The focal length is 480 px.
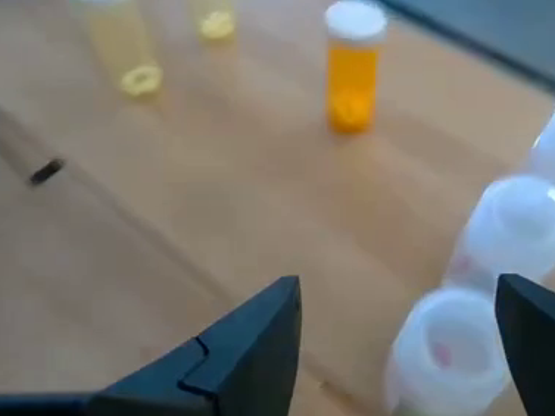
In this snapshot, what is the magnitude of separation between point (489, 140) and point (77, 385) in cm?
30.0

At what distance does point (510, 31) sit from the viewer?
72.23 inches

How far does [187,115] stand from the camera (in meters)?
0.264

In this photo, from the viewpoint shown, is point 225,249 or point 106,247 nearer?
point 225,249

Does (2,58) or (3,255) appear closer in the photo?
(2,58)

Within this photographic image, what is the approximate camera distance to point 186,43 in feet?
0.967

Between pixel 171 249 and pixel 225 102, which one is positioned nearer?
pixel 171 249

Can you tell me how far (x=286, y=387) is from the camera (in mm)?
91

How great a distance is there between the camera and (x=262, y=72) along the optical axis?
276mm

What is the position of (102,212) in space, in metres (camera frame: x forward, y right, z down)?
(0.413, -0.138, 0.004)

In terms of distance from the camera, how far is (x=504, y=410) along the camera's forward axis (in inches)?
6.39

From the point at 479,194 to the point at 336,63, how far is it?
3.58 inches

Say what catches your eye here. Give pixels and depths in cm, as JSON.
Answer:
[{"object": "orange bottle", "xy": [352, 66], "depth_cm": 20.9}]

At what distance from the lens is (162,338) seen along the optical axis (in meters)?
0.348

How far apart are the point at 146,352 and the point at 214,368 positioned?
299 mm

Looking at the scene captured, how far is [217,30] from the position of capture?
0.287 metres

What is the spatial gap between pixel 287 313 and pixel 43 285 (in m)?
0.339

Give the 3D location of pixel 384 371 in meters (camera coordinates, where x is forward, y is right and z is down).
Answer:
(0.176, 0.041, 0.062)
